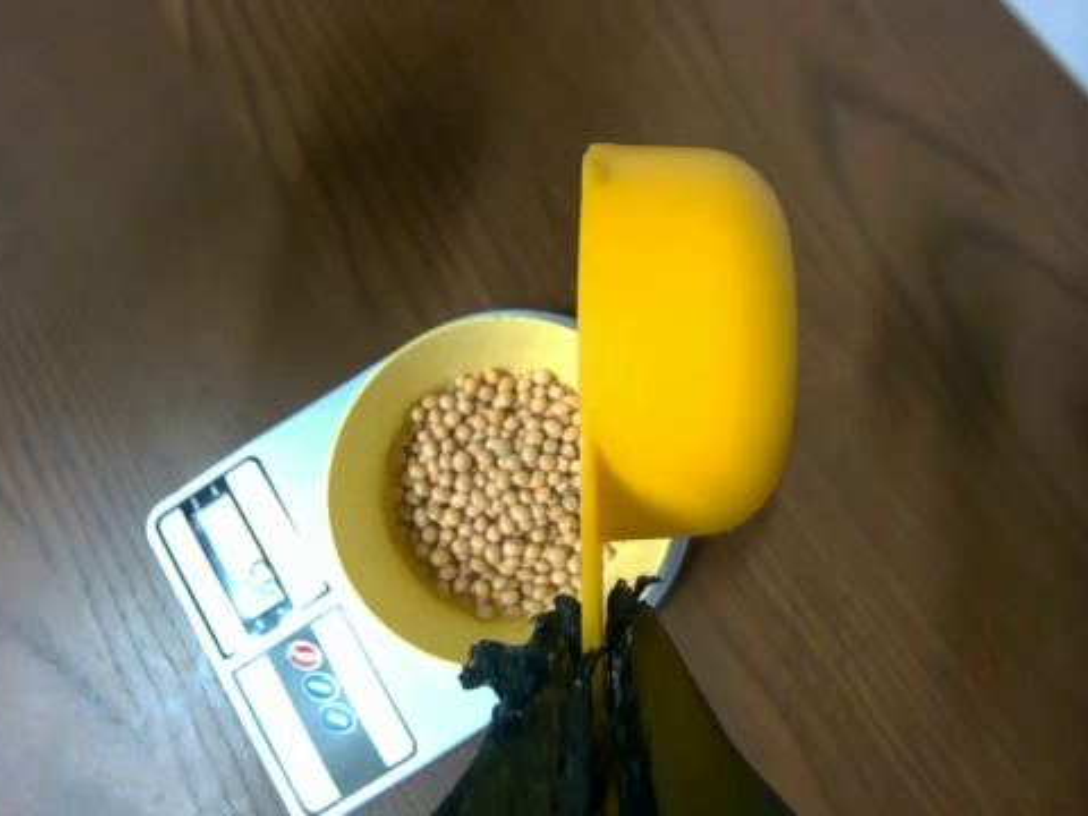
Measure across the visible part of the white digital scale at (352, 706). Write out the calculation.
True span ≈ 15.1 cm
Opposite edges: (255, 440), (421, 765)
Apparent span = √((421 − 255)² + (765 − 440)²) = 365 px
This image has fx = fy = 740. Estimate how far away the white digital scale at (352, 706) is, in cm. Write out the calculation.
Depth = focal length × true span / apparent span = 740 × 15.1 / 365 = 30.6 cm
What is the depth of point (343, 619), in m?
0.30
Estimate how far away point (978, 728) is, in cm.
31.1
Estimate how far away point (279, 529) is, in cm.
30.9
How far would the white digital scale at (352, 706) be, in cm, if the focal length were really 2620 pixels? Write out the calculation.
Depth = focal length × true span / apparent span = 2620 × 15.1 / 365 = 108.4 cm
